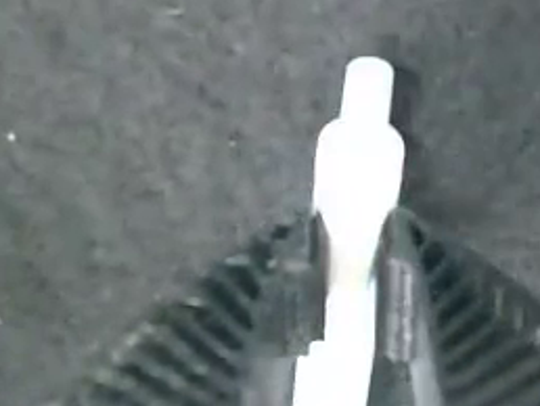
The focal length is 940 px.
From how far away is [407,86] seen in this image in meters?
0.12

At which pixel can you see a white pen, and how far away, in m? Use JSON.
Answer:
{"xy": [358, 147], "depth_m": 0.120}

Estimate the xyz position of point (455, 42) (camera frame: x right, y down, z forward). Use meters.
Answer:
(0.022, -0.019, 0.112)

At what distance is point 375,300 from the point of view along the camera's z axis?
0.429 feet

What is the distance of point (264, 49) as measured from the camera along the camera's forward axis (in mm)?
118

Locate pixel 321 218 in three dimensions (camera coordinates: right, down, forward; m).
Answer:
(0.007, 0.002, 0.127)

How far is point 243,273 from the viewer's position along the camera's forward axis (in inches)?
4.69

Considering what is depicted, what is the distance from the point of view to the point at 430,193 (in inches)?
4.90

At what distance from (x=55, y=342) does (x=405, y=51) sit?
0.07 metres

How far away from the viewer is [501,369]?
0.328 ft

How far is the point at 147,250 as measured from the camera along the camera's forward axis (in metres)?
0.14

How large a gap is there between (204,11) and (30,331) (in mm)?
61

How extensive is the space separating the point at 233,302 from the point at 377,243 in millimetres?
23

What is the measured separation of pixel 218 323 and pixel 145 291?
0.115 feet

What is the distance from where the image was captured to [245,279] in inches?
4.67
